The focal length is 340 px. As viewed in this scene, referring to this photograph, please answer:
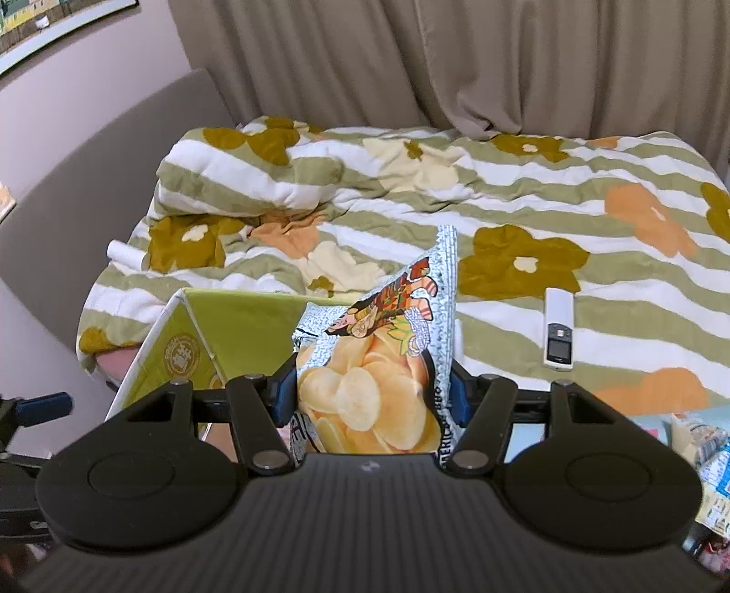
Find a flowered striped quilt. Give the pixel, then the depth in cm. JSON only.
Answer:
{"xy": [502, 205], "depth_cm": 74.6}

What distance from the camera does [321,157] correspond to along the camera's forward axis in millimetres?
752

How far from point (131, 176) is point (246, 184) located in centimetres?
59.1

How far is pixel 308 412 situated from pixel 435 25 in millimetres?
996

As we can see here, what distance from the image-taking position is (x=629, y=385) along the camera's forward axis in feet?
1.291

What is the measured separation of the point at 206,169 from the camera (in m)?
0.655

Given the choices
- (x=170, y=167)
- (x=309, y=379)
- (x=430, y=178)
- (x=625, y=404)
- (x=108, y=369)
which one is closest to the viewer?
(x=309, y=379)

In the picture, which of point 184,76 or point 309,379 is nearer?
point 309,379

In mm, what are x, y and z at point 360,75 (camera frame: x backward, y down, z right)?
(-958, -691, -27)

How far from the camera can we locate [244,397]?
3.33 inches

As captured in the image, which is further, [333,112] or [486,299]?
[333,112]

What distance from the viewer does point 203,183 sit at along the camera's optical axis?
665 millimetres

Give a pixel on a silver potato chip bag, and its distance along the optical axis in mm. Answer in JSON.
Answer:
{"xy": [379, 365], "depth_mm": 110}

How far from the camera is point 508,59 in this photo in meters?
0.757

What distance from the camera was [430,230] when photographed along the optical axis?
0.729 metres

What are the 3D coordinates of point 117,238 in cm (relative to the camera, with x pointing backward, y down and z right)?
(-86.0, -15.7, -80.5)

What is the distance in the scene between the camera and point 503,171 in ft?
2.603

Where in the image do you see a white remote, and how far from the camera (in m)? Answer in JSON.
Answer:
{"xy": [559, 335], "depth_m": 0.486}

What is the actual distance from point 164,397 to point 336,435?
0.056 m

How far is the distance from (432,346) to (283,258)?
2.070 feet
